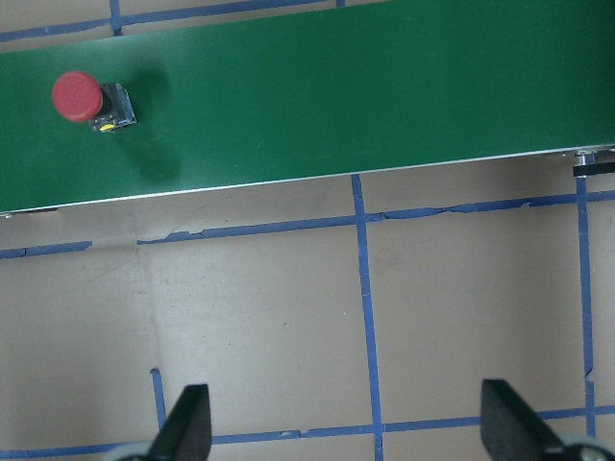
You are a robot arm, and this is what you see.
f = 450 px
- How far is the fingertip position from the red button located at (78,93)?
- roughly 32.9 cm
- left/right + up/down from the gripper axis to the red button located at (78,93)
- left by 20.0 cm; up by 14.6 cm
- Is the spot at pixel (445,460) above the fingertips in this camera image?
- no
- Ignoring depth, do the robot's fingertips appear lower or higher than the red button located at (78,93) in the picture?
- lower
